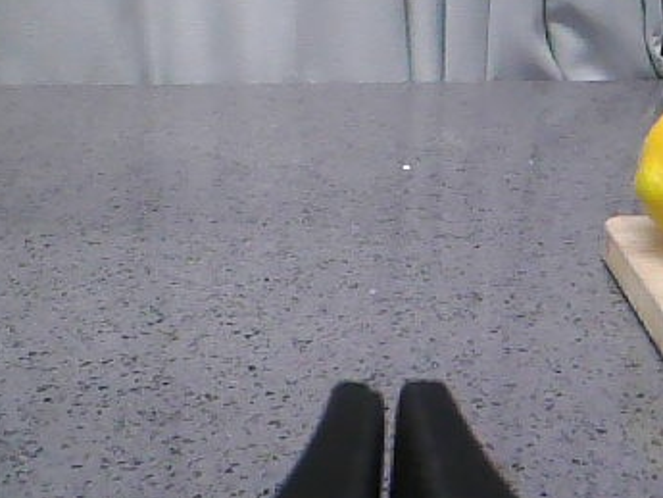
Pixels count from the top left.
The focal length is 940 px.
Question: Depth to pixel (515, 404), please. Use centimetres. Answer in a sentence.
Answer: Pixel (515, 404) appears at a camera distance of 31.3cm.

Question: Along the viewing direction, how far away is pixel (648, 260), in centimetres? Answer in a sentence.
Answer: Looking through the camera, pixel (648, 260) is about 36.6cm away.

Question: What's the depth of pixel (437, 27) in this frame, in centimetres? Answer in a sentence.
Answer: Pixel (437, 27) sits 70.9cm from the camera.

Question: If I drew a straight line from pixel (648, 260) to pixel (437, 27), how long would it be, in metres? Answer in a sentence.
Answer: As the crow flies, pixel (648, 260) to pixel (437, 27) is 0.387m.

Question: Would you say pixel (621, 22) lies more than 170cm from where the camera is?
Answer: No.

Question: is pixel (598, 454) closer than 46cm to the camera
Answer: Yes.

